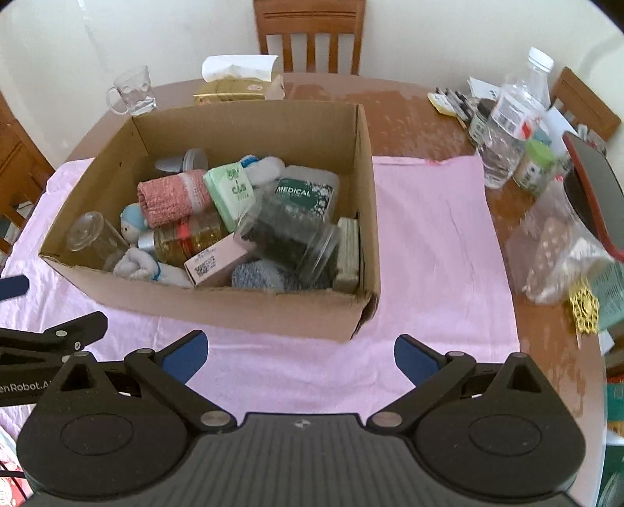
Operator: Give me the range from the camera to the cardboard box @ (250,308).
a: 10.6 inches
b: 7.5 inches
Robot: b
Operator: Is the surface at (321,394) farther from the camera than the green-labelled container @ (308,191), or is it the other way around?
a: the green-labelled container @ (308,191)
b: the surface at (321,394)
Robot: a
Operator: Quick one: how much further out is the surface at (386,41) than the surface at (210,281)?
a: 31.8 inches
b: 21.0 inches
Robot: b
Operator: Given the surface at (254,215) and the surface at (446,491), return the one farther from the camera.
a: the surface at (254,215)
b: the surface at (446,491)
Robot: a
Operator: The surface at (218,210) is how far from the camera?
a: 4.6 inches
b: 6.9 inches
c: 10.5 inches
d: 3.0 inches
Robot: c
